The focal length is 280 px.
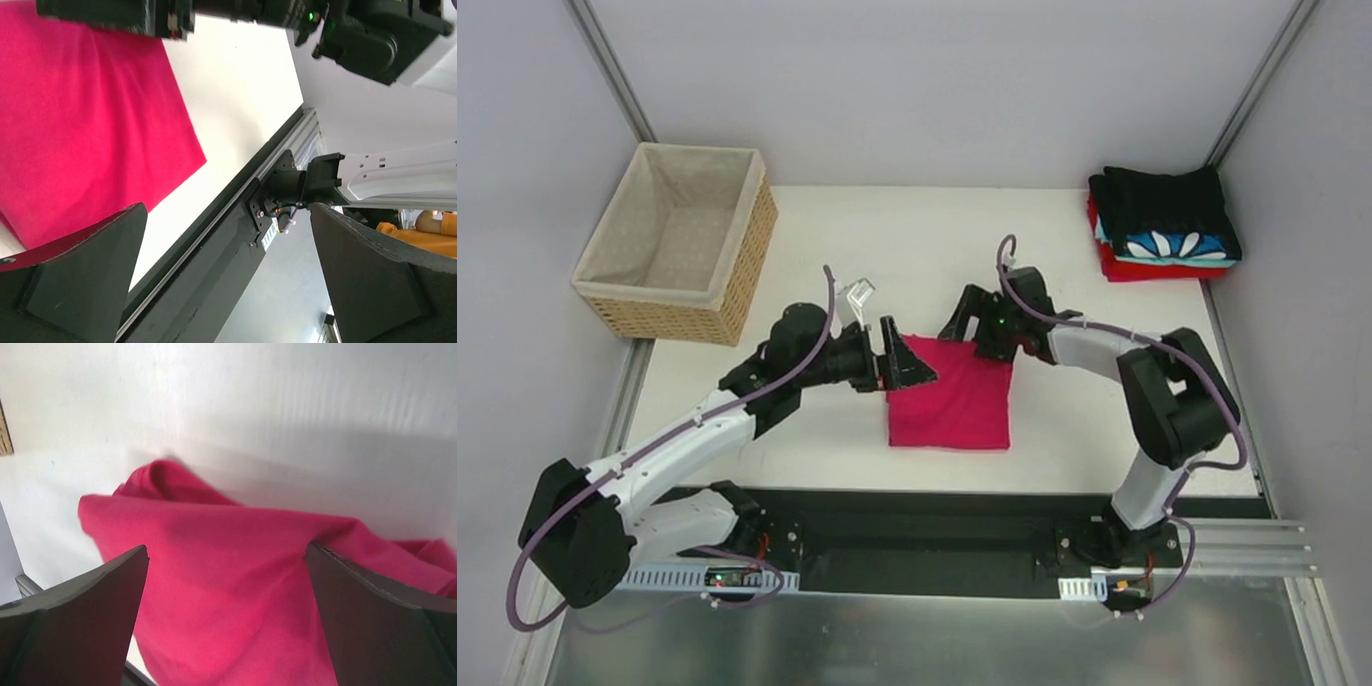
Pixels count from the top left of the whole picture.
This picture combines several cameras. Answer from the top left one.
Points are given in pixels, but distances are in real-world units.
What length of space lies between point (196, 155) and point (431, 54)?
0.271 metres

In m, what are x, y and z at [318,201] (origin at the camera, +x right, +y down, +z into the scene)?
(0.149, 0.042, 0.473)

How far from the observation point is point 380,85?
2.115 feet

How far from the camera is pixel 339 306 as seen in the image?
0.361ft

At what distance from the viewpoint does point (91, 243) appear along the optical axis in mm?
92

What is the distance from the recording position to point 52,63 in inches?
9.31

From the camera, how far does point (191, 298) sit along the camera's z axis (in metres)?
0.377

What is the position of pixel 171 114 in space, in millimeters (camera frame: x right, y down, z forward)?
(-70, -73, 335)

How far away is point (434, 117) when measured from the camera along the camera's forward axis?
0.624m

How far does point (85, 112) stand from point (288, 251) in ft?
1.623

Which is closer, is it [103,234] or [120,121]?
[103,234]

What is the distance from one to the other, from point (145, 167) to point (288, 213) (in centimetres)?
36.0

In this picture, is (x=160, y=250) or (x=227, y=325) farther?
(x=227, y=325)

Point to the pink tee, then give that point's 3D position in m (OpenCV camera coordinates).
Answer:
(85, 128), at (-0.135, -0.044, 0.260)

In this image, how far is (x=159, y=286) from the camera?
34.3cm

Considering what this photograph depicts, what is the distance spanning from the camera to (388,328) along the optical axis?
7.6 cm

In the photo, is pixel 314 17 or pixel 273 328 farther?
pixel 273 328

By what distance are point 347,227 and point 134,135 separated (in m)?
0.249
